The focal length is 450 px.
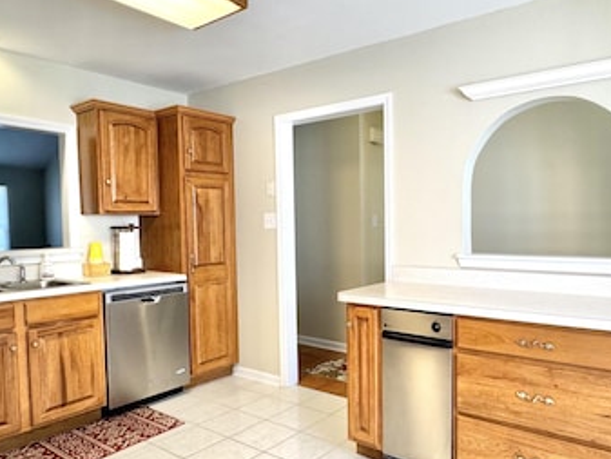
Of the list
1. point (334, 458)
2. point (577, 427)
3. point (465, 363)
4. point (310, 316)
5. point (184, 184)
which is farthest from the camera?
point (310, 316)

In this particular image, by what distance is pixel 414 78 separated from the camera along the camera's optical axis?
2811 mm

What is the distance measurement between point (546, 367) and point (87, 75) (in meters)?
3.77

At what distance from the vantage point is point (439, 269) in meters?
2.69

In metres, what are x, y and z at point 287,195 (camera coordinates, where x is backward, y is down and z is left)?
(-3.62, -0.26, 0.11)

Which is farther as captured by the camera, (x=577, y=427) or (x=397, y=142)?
(x=397, y=142)

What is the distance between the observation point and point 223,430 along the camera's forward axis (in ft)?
9.48

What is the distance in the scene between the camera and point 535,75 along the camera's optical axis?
2251 millimetres

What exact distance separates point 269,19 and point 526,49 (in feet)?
4.80

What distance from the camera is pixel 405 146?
2.83 metres

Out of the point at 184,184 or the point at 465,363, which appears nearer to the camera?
the point at 465,363

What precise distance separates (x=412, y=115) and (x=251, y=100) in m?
1.53

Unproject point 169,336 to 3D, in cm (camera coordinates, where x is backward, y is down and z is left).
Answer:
(-346, 80, 97)

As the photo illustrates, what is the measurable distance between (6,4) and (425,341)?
2.78 m

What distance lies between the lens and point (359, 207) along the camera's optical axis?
177 inches

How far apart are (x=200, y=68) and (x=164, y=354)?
7.13ft

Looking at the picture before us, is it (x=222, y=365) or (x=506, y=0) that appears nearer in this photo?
(x=506, y=0)

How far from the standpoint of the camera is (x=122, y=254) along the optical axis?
3.74 m

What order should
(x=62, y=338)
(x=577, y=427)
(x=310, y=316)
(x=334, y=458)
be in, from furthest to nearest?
(x=310, y=316) > (x=62, y=338) > (x=334, y=458) > (x=577, y=427)

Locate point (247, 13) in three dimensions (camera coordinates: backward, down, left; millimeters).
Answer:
(-2668, -1211, 299)

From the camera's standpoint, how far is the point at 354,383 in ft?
7.99

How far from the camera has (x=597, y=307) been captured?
181cm

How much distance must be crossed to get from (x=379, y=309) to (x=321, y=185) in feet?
8.84
